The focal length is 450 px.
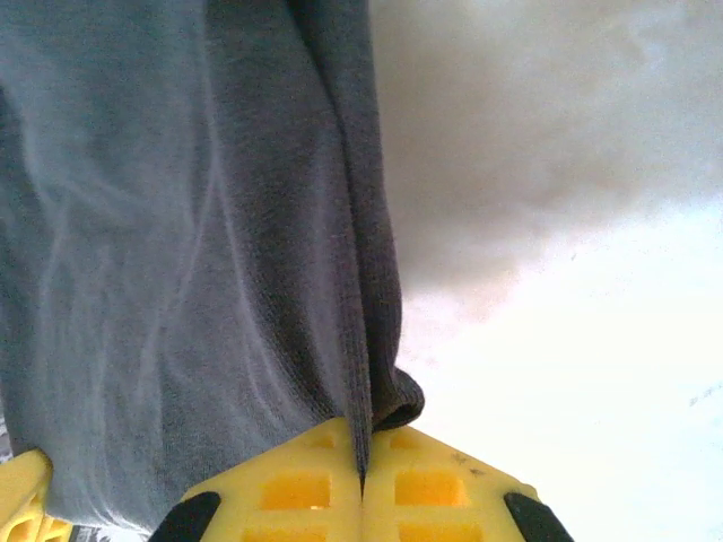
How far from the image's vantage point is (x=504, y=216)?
11.6cm

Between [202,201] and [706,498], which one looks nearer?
[706,498]

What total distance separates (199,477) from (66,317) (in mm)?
102

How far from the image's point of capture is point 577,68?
9.2 cm

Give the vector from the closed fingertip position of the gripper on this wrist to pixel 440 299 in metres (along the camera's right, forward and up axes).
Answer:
(0.024, 0.048, 0.028)

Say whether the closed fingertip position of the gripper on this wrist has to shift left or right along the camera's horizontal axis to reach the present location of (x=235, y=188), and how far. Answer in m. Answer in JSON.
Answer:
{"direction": "left", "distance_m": 0.035}

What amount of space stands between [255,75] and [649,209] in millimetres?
101

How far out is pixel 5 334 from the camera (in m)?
0.212

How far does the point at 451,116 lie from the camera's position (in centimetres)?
11.3

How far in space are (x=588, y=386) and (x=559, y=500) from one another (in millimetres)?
52

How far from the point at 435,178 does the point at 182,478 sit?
0.142 metres

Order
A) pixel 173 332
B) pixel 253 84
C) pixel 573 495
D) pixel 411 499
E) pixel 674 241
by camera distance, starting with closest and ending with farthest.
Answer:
pixel 411 499 → pixel 674 241 → pixel 253 84 → pixel 573 495 → pixel 173 332

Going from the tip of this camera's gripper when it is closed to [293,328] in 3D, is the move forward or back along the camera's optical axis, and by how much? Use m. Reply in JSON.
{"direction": "forward", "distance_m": 0.027}

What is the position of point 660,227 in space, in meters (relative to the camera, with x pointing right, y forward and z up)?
(0.065, 0.096, 0.011)

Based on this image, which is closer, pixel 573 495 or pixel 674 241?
pixel 674 241

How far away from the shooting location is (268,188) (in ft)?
0.394

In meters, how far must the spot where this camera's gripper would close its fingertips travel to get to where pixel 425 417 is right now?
0.083

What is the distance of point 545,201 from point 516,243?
14mm

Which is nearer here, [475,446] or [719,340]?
[719,340]

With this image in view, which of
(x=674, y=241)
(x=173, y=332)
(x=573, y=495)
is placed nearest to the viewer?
(x=674, y=241)

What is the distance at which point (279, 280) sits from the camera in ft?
0.397

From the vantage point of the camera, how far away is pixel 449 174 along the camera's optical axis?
4.73 inches

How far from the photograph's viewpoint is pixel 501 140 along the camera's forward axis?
0.108 metres

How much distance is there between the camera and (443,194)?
12.4 centimetres

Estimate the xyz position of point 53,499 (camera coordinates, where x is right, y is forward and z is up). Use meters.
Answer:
(-0.142, 0.202, -0.103)

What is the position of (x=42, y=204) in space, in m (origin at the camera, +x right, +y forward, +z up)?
(-0.141, 0.194, 0.031)

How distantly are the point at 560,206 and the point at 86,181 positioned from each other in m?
0.175
